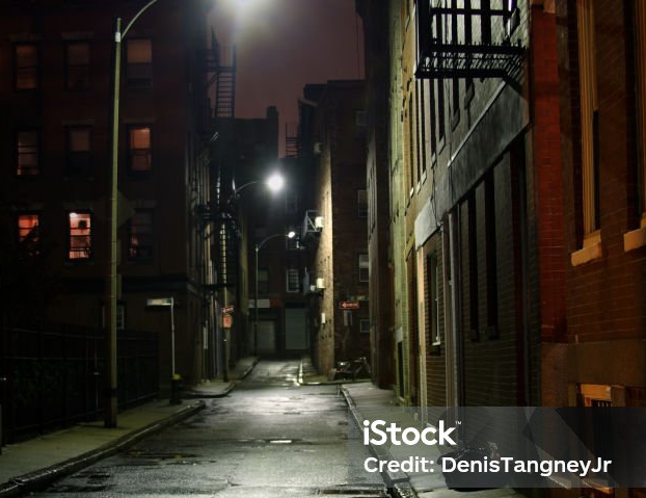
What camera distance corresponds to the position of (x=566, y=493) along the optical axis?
964 centimetres

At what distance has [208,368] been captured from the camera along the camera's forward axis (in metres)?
50.9

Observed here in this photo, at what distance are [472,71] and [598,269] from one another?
4266mm

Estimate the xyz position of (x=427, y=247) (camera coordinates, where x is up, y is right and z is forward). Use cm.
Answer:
(1, 207, 2080)

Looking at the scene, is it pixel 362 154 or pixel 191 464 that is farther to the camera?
pixel 362 154

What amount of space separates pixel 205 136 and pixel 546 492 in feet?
131

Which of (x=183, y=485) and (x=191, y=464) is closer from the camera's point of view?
(x=183, y=485)

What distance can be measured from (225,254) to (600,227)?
48284 millimetres

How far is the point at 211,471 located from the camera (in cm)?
1498

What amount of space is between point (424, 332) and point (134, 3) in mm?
25501

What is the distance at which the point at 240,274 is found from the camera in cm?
7135

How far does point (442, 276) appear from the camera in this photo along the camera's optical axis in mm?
17853

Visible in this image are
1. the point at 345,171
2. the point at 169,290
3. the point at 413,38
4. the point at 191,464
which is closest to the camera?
the point at 191,464

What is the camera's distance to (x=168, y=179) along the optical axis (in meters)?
41.5

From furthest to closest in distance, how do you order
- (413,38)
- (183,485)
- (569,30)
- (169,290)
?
(169,290) → (413,38) → (183,485) → (569,30)

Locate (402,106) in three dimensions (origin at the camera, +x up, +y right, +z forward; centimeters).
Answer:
(355, 197, 2633)

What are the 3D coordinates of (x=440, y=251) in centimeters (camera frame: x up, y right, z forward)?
(-4, 208, 1852)

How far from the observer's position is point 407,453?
16.4 metres

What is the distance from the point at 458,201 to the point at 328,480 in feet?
15.6

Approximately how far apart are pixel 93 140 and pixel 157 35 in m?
5.04

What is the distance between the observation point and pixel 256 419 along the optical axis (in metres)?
26.5

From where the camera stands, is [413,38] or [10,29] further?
[10,29]

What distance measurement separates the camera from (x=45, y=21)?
41.8 metres
